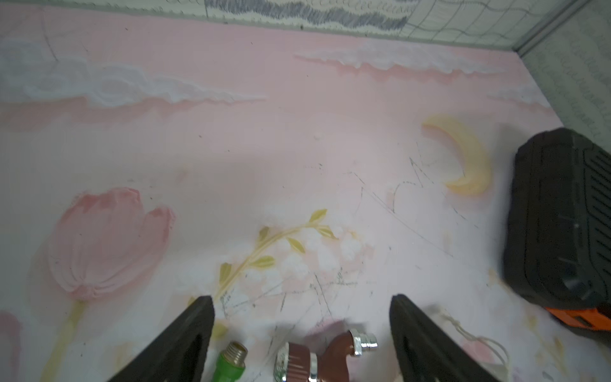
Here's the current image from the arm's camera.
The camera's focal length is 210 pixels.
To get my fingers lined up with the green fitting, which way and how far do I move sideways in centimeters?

6.8 left

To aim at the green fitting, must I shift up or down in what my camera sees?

down

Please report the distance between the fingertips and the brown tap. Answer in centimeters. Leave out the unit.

15.1

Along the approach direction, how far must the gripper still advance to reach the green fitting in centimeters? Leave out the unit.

4.9

